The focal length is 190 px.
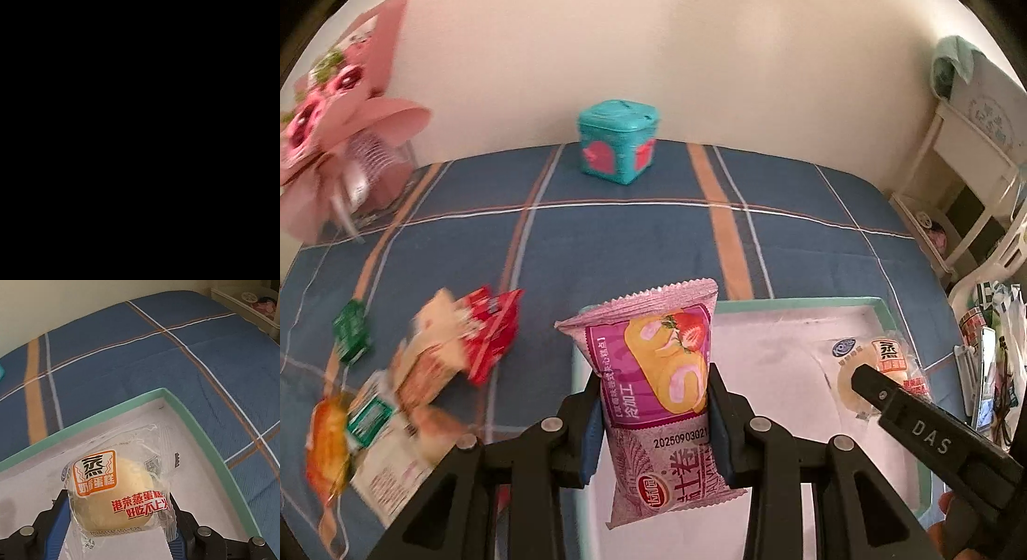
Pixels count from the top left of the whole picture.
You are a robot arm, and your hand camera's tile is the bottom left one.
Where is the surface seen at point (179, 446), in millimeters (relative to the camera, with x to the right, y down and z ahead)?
(38, 25, 185)

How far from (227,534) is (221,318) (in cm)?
36.2

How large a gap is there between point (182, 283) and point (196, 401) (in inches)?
15.37

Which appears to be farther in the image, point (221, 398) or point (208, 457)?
point (221, 398)

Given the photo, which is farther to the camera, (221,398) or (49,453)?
(221,398)

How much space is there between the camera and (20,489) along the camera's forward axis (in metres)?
0.174

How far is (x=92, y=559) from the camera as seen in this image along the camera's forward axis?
13.3 cm

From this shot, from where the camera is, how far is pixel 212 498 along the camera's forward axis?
15.4 centimetres

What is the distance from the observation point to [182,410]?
179mm

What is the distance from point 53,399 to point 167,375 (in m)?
0.152

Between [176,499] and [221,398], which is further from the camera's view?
[221,398]

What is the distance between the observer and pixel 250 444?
179 mm

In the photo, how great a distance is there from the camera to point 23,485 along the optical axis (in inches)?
6.93

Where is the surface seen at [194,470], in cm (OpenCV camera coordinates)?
(5.1, 4.5, 17.0)

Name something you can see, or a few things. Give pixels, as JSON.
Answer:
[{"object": "clear-wrapped steamed cake", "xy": [119, 498]}]

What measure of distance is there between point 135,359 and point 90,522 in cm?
22.2

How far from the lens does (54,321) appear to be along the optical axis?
35.5 centimetres

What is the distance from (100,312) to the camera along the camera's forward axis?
37.3cm
